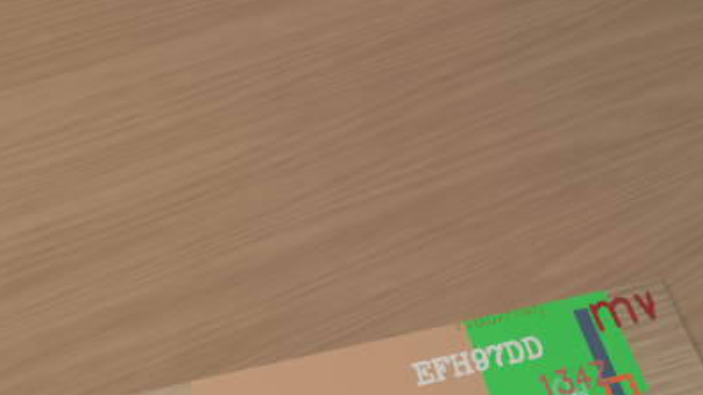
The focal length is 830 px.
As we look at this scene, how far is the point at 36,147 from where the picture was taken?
0.35m

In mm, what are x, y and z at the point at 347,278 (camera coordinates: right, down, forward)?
(-1, 33, 337)

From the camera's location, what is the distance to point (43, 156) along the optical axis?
0.34 metres

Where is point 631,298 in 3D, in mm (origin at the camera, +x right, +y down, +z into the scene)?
(116, 42, 348)

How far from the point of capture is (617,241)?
364 mm

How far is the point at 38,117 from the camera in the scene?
35.4 cm

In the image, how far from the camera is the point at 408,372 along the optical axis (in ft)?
1.04

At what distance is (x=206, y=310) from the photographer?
0.32 metres

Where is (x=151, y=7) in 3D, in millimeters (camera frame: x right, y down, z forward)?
(-95, -90, 393)

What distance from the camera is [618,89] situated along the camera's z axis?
408 mm

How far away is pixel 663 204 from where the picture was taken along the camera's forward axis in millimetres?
377

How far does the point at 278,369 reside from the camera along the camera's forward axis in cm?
31.2
